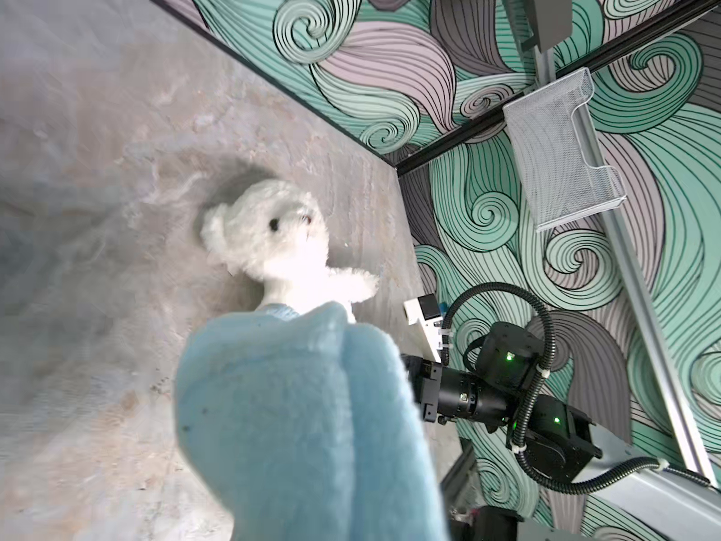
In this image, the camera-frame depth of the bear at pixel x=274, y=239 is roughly 328 millimeters.
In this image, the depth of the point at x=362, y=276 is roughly 452 millimeters.
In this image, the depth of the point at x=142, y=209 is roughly 287 millimeters.
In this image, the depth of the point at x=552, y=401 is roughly 387 millimeters.
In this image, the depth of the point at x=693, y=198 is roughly 615 millimeters.
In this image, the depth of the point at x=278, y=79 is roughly 554 millimeters.
